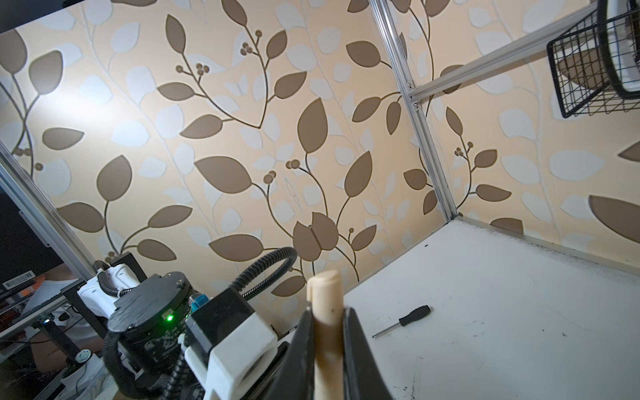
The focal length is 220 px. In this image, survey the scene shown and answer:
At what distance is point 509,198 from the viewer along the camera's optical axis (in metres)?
0.59

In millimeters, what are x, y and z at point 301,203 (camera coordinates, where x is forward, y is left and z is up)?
(708, 82, -28)

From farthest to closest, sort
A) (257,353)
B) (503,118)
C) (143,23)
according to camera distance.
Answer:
(143,23) → (503,118) → (257,353)

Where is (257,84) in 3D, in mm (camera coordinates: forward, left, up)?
(634, 199, 292)

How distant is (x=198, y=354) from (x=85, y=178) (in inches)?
27.61

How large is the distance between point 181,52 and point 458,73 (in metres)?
0.70

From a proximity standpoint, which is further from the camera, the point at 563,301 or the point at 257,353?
the point at 563,301

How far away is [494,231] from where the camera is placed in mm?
637

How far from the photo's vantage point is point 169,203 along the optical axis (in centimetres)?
61.9

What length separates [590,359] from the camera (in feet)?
1.08

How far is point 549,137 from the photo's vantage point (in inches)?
17.56

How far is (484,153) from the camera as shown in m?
0.60

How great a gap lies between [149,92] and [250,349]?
694 millimetres

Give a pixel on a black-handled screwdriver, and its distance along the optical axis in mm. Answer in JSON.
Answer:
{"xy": [402, 322], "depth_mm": 515}

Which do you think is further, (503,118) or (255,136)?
(255,136)

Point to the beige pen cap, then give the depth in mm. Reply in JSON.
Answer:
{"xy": [325, 294], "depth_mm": 87}

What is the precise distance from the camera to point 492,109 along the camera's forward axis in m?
0.53

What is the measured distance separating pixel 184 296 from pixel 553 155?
0.66 meters

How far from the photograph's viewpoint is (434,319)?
19.44 inches
